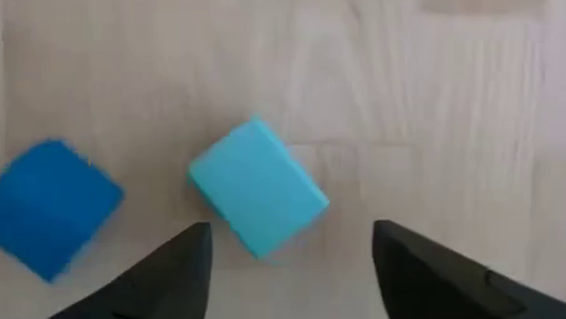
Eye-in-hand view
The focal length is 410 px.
1. To bring the darker blue block @ (46, 206) toward the light blue block @ (256, 202), should the gripper drag it leftward in the image?
1. yes 2. no
2
2. Tallying items from right to left across the image, does the light blue block @ (256, 202) get tallied before the darker blue block @ (46, 206)?
1. yes 2. no
1
